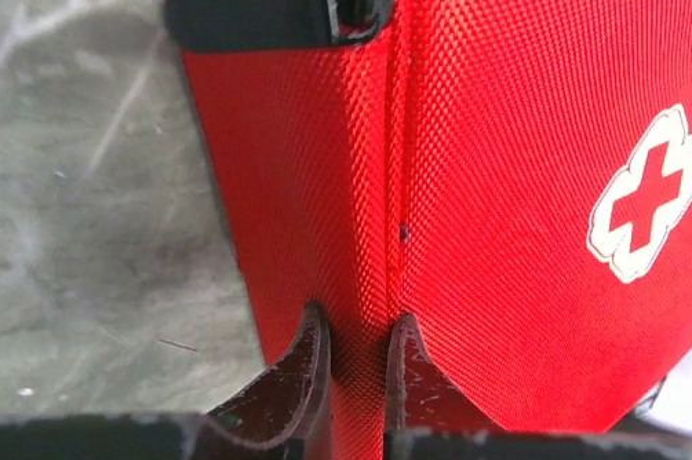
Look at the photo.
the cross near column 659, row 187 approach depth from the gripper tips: 7.0 centimetres
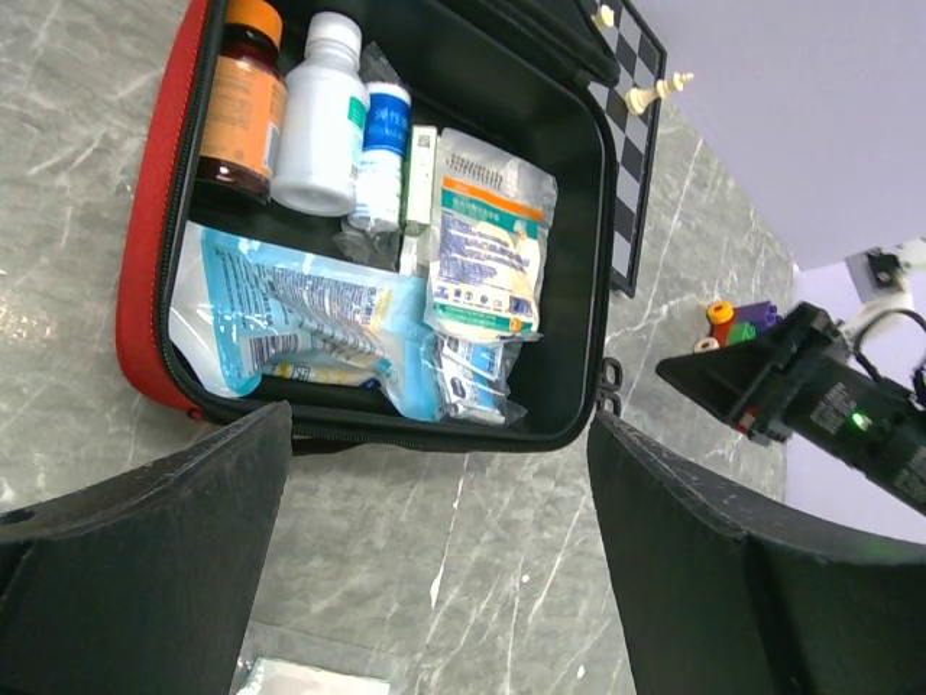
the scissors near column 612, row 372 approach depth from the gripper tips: 24.5 centimetres
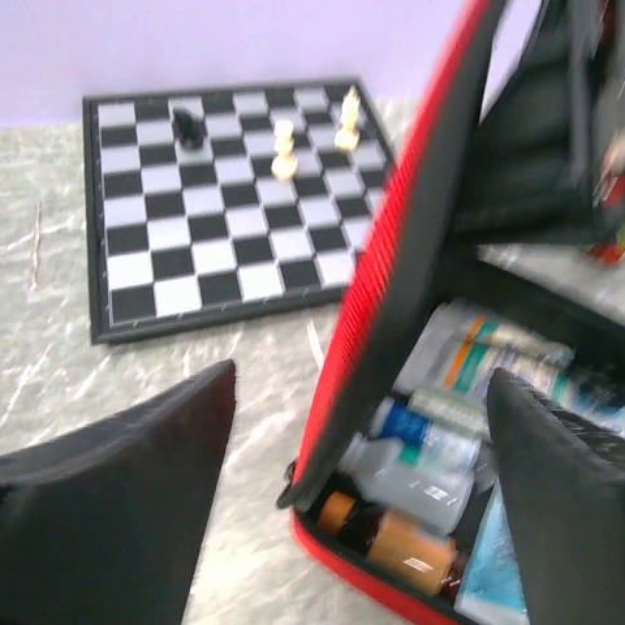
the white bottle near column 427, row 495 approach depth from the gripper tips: 4.5 centimetres
